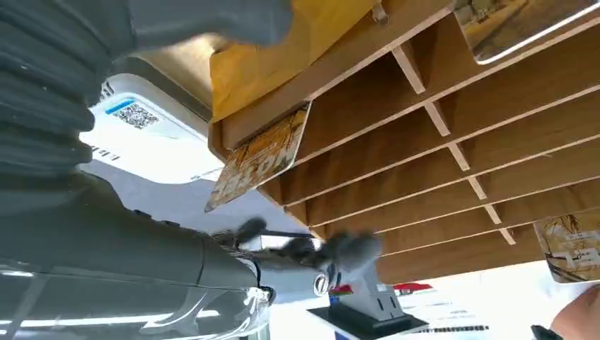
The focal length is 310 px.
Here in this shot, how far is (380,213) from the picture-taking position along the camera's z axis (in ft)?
0.628

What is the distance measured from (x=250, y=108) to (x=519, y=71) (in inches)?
4.68

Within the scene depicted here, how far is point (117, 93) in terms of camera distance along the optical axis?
6.61 inches

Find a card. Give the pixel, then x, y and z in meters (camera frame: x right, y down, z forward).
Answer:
(258, 160), at (-0.018, -0.005, 0.128)

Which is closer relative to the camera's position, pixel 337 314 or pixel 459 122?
pixel 459 122

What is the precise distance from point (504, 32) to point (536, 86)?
0.062 meters

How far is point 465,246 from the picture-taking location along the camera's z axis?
20.3 centimetres

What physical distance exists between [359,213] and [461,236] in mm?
62

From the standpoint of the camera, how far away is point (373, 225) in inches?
7.58

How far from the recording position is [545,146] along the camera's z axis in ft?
0.425

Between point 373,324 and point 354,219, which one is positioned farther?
point 373,324

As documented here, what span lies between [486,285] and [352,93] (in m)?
0.556

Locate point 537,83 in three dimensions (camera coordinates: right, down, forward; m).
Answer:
(0.093, -0.035, 0.119)

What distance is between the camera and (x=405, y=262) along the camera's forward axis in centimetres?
22.5

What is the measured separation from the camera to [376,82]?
13.9cm

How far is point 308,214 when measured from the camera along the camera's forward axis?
0.202 meters

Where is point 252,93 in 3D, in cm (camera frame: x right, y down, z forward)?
(-2.4, -3.9, 15.2)

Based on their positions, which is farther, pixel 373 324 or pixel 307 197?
pixel 373 324
